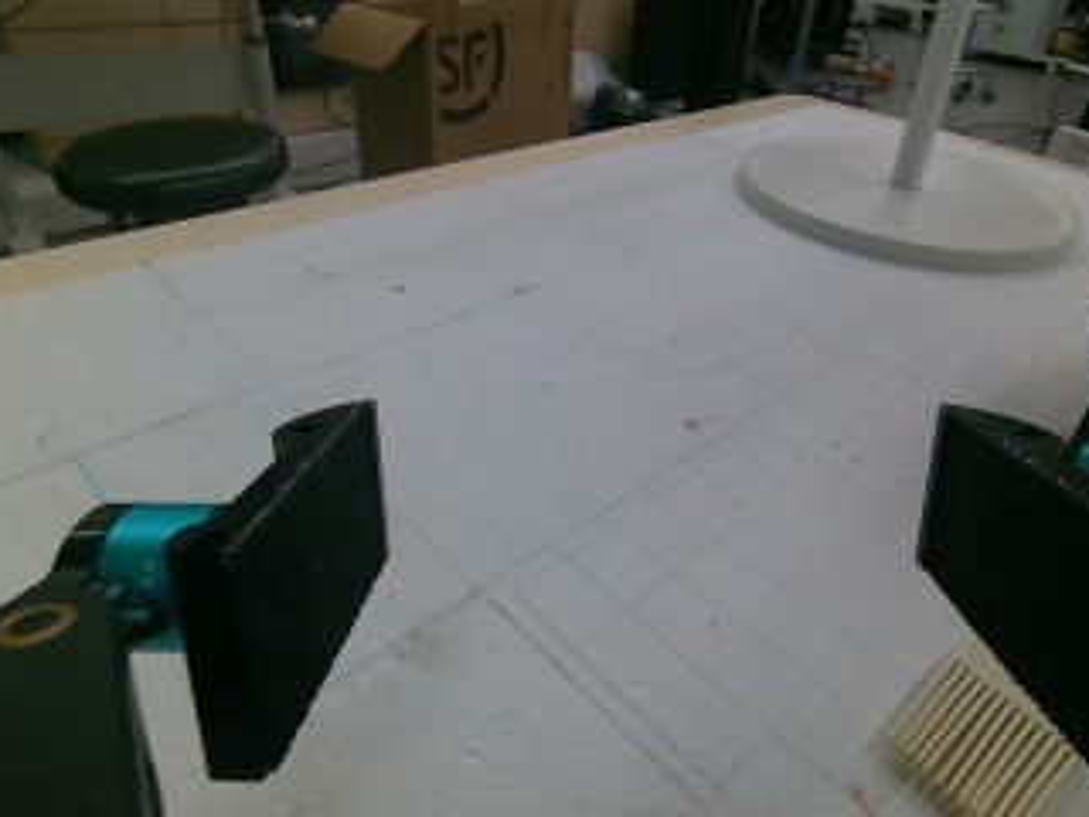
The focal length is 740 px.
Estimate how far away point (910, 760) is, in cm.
17.0
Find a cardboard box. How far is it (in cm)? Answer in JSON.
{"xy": [457, 62], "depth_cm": 165.4}
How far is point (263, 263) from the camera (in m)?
0.351
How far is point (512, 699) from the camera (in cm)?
17.7
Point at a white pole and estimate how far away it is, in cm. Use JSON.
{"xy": [913, 154], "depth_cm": 45.7}
